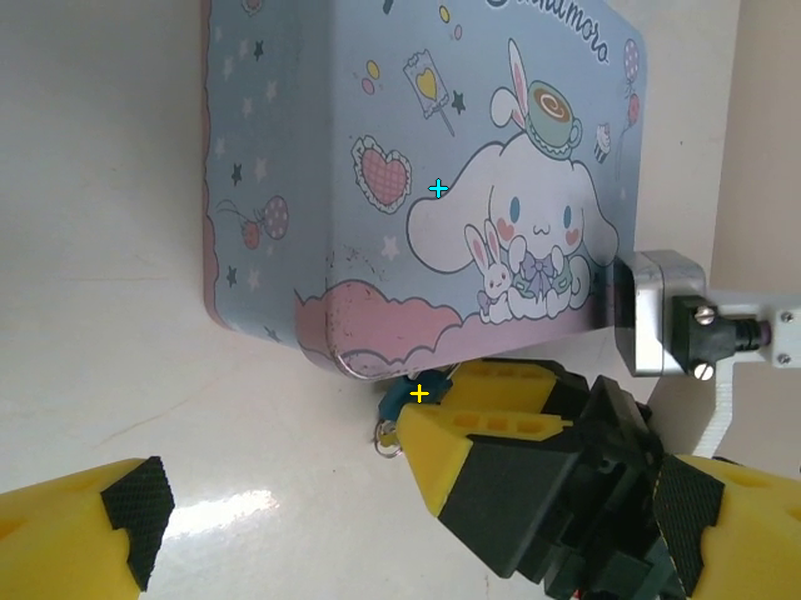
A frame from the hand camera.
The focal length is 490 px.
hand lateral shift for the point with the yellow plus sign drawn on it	6 mm right
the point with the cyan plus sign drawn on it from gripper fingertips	72 mm
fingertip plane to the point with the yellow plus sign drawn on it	110 mm
